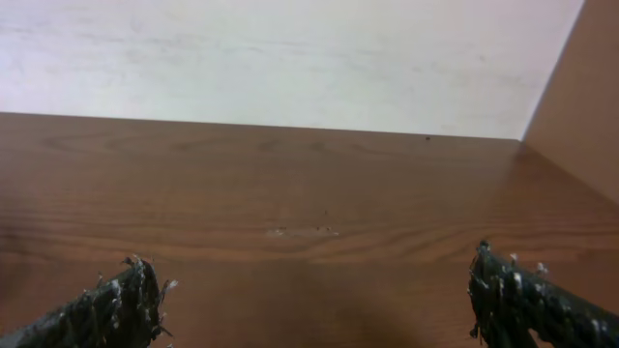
Question: Tell me: pixel (269,306) or pixel (233,142), which is nearer the camera?
Answer: Pixel (269,306)

Question: How much distance separates the camera from the light wall at (289,58)? A rough figure will do. Don't use digits.
Answer: Five hundred forty-three millimetres

Question: Is pixel (212,210) farther from the camera than pixel (179,126), or is it the other way around?
Answer: Pixel (179,126)

Question: What's the distance from my viewpoint to pixel (160,81)? A rough figure will do. Don't use digits.
Answer: Five hundred forty-two millimetres

Question: I want the one farther from the camera, pixel (561,250) or pixel (211,139).
Answer: Pixel (211,139)

